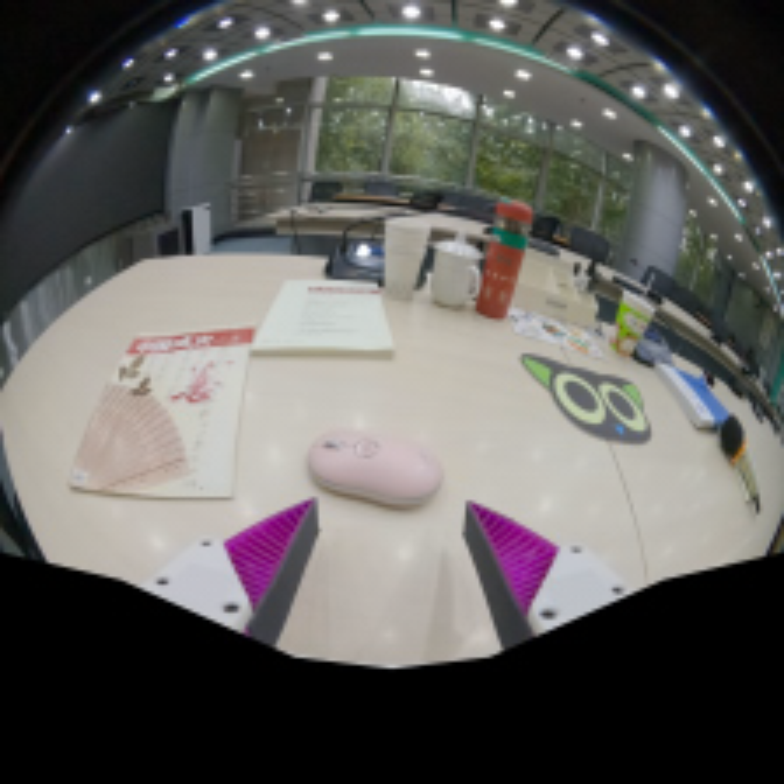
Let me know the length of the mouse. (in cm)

~10.1 centimetres.

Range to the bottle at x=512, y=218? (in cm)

~42.3 centimetres.

